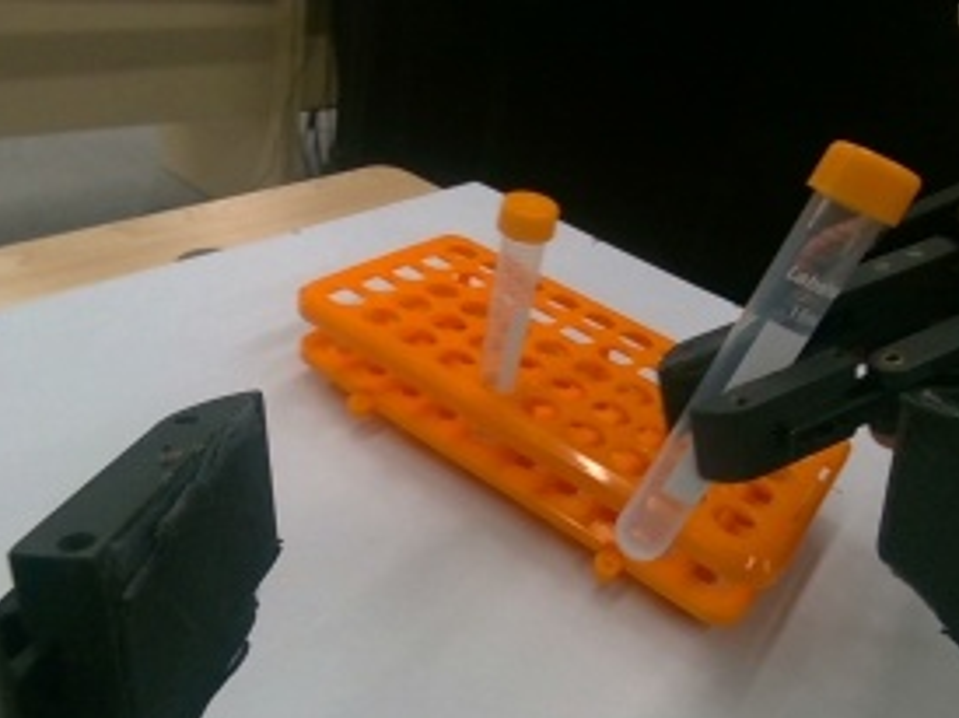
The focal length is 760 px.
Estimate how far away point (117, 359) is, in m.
0.368
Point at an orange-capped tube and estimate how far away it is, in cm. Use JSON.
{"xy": [530, 211], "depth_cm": 27.1}
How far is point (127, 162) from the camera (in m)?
2.187
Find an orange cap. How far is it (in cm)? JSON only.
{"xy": [859, 180], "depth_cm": 15.9}
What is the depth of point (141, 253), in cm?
49.1
